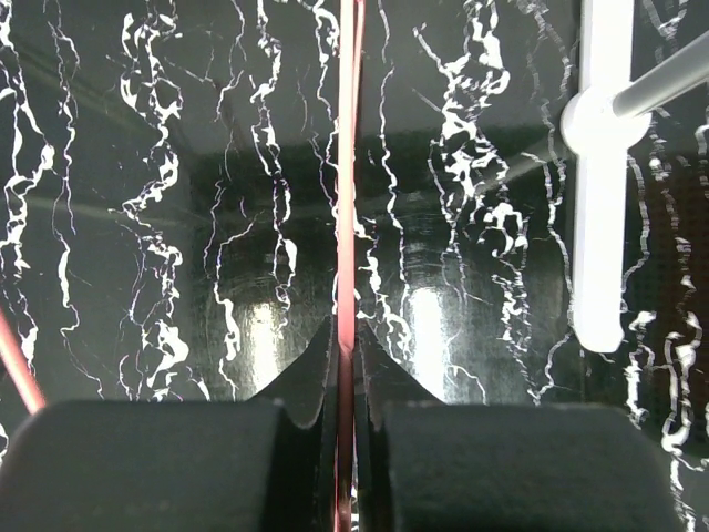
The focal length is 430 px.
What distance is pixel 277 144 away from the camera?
36.5 centimetres

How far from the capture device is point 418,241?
366 mm

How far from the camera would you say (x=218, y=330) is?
14.56 inches

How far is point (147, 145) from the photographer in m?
0.37

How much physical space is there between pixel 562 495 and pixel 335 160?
354mm

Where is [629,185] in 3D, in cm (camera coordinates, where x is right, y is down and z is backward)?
(23.2, -7.2, -36.3)

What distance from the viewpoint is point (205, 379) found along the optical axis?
1.218ft

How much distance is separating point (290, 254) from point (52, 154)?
0.730 ft

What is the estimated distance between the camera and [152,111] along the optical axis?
365 millimetres

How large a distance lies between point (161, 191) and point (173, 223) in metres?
0.03

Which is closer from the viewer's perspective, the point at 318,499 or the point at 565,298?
the point at 318,499

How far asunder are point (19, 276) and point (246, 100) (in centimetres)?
24.9

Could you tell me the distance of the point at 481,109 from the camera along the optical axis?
362 millimetres

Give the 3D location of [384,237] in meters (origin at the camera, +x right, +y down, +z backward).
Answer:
(0.024, -0.027, -0.366)

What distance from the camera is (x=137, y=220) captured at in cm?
36.8

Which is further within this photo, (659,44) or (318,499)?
(659,44)

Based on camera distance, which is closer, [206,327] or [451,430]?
[451,430]

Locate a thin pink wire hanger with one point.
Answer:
(347, 166)
